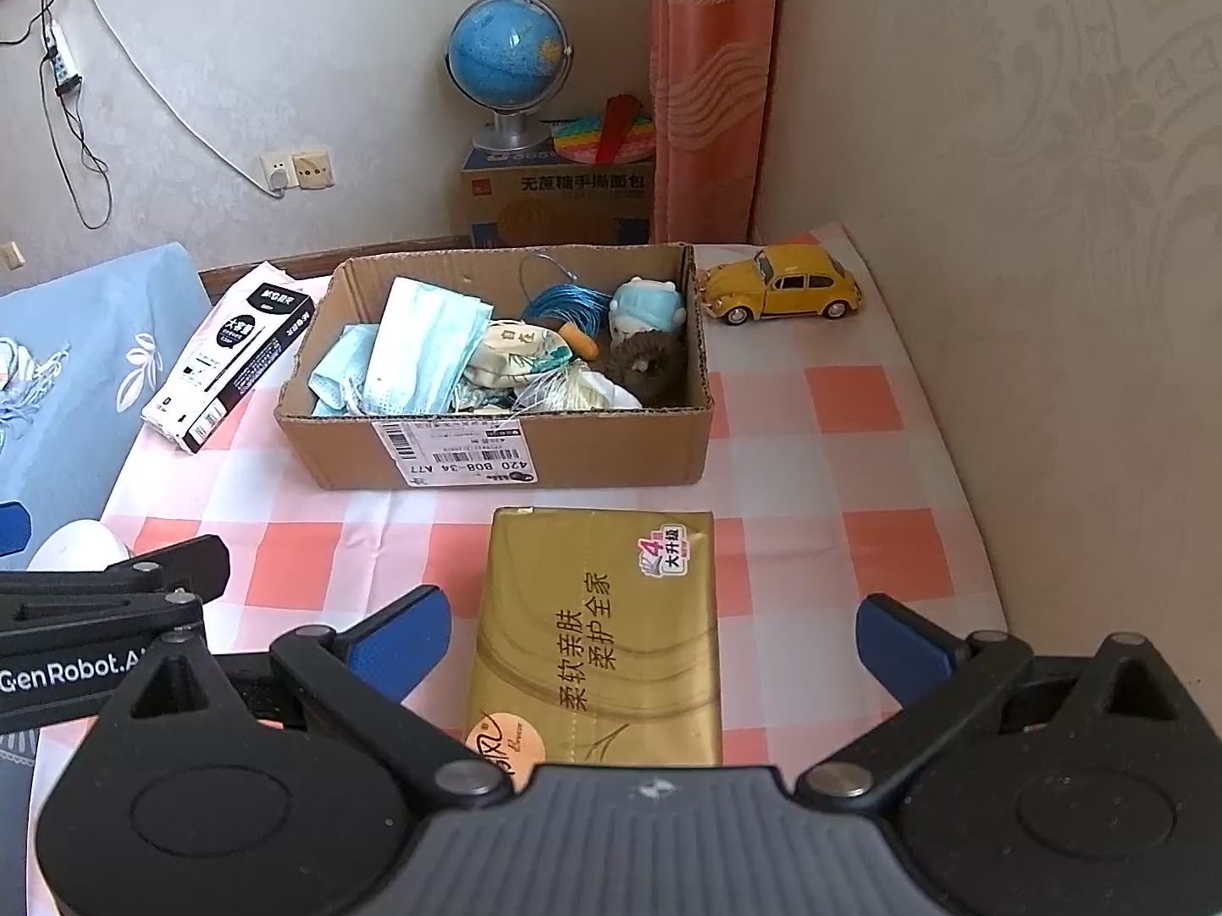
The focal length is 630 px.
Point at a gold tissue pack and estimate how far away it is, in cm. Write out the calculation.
Position in the image: (598, 631)
Opposite edges: (476, 642), (717, 642)
Apparent size = 717 − 476 = 241 px
Real size ≈ 9.2 cm
Depth = focal length × real size ÷ apparent size = 630 × 9.2 ÷ 241 = 24.0 cm
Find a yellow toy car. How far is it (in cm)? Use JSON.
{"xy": [784, 289], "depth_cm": 42.1}
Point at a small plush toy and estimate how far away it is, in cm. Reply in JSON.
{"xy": [646, 307], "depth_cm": 36.0}
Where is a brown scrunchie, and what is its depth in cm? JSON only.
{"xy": [649, 369], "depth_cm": 36.0}
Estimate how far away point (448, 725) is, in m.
0.26
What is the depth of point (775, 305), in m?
0.43
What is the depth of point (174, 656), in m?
0.07
